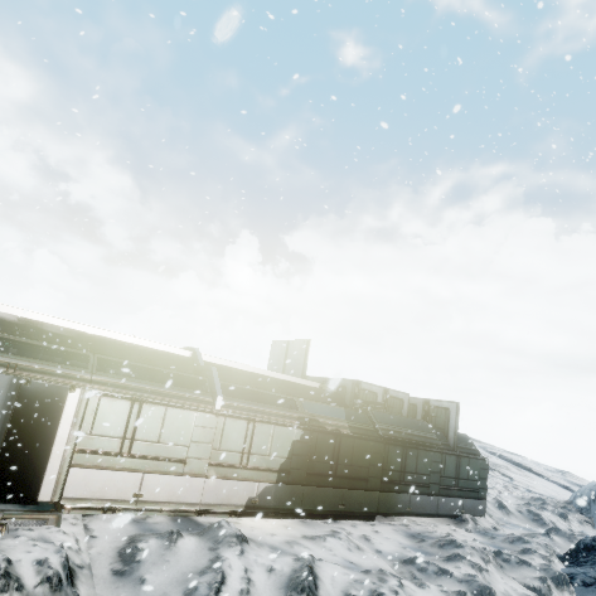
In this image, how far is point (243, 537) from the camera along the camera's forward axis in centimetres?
891

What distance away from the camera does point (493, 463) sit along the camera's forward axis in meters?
41.6

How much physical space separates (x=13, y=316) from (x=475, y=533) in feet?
62.0

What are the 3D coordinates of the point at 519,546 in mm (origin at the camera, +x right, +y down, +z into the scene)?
(8301, 9481, 15561)

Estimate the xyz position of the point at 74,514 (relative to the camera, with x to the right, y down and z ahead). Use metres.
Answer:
(-5.33, 5.22, 8.95)

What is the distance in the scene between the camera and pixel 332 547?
35.0 feet

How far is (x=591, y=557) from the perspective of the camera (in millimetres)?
15775

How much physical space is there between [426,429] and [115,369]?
14245mm

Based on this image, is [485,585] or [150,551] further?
[485,585]

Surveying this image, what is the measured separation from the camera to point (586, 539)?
17079mm

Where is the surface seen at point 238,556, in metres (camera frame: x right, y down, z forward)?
(-1.28, 5.55, 8.25)

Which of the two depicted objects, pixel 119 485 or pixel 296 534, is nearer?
pixel 119 485

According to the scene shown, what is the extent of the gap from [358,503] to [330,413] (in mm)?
3229

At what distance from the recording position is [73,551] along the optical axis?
745 cm

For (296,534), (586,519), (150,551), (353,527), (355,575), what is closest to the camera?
(150,551)

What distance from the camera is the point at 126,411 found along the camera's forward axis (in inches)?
393

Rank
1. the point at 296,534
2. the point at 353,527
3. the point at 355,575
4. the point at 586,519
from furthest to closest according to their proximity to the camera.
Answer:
the point at 586,519 → the point at 353,527 → the point at 296,534 → the point at 355,575

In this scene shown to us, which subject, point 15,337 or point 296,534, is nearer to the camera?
point 15,337

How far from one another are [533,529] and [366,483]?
37.1 ft

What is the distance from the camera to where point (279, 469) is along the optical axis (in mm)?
12520

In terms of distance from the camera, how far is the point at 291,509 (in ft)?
41.4

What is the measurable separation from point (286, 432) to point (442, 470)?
8.41 meters

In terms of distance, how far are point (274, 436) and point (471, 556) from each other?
7004 mm
